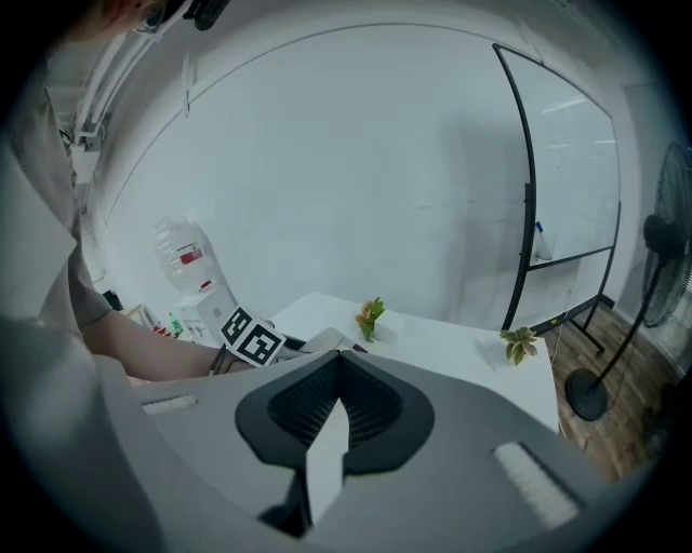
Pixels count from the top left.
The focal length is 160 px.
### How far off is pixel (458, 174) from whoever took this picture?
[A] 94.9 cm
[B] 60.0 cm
B

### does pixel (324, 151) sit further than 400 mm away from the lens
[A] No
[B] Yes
B

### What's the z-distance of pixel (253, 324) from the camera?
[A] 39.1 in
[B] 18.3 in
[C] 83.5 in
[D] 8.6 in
D

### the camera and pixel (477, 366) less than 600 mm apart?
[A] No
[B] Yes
B

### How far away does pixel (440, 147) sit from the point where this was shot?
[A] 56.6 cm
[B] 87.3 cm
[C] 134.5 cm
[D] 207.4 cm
A

